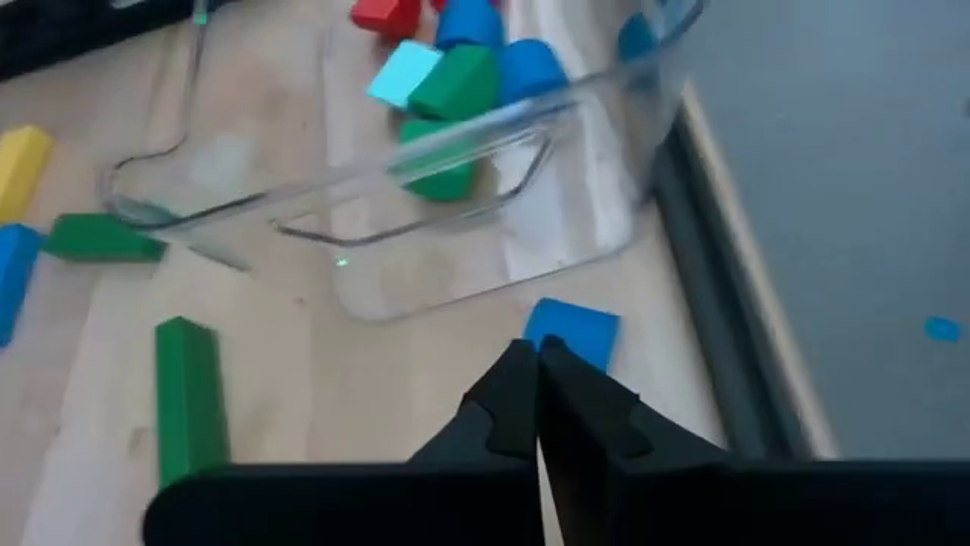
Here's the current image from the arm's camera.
is the green block near (456, 93) more than 72 mm across
Write 1 for yes and 0 for no. 0
What is the camera-frame offset (left/right, up/down, forward/back) of the small blue block near (587, 326) relative to the green block near (456, 93)? Roughly is fine. right 49 mm, then down 101 mm, then back 51 mm
